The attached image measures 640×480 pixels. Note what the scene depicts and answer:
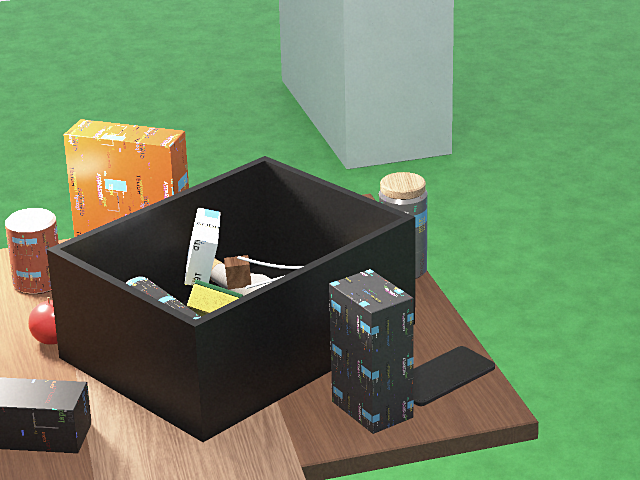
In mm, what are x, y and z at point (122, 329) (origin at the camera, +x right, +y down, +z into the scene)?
(-255, 116, 2119)

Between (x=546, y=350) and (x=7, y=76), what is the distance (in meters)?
2.52

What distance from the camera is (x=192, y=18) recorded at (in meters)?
6.23

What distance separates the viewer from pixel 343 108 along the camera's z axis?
4.92 meters

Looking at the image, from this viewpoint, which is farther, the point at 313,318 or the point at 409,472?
the point at 409,472

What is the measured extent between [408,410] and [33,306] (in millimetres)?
619

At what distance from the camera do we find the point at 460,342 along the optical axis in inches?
89.62

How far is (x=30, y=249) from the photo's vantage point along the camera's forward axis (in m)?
2.39

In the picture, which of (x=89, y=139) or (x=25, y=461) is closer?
(x=25, y=461)

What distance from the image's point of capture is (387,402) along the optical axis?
81.70 inches

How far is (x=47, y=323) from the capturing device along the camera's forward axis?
2.26 metres

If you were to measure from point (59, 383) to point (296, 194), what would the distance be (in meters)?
0.49

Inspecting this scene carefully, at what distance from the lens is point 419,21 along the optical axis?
15.888 ft

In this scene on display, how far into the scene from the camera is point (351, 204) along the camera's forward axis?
7.584ft

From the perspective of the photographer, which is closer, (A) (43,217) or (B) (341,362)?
(B) (341,362)

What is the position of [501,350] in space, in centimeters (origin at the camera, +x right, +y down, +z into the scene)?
(44.8, 27.3, 404.7)

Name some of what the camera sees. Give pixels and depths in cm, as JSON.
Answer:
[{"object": "cube", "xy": [237, 272], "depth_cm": 225.7}, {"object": "box", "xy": [372, 350], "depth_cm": 202.5}]

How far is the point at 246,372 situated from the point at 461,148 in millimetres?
3105
